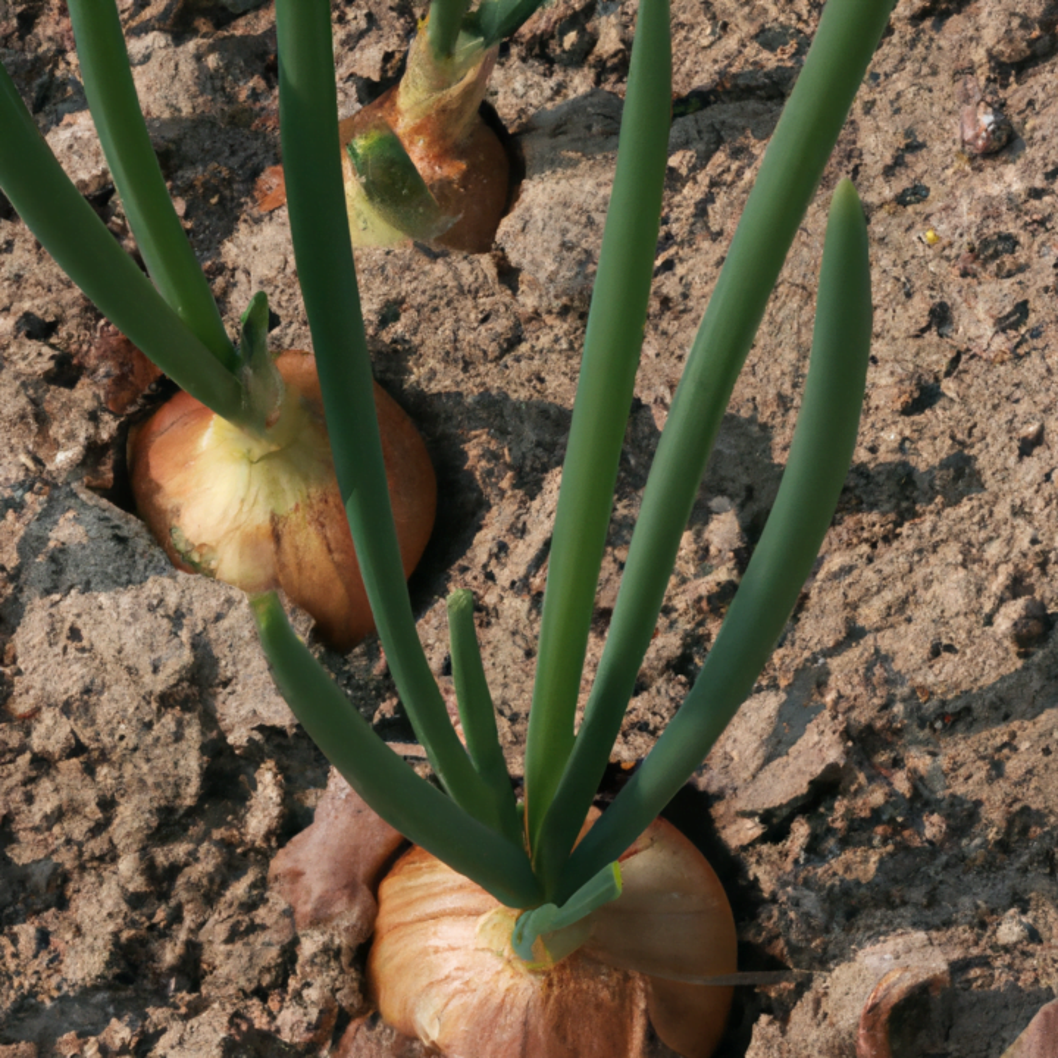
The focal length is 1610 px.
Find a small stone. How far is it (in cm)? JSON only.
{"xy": [982, 121], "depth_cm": 39.5}
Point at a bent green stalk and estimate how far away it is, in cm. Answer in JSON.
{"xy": [772, 551], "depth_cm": 27.1}
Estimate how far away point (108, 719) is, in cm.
35.9
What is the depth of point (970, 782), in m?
0.34
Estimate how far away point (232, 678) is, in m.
0.37
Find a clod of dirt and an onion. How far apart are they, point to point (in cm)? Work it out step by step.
Clod of dirt: pixel (337, 864), depth ≈ 33.8 cm
Onion: pixel (276, 500), depth ≈ 37.1 cm
Gap across the image ≈ 7.9 cm
Depth gap = 37.1 − 33.8 = 3.3 cm
Straight-line distance = √(gap across the image² + depth gap²) = √(7.9² + 3.3²) = 8.6 cm
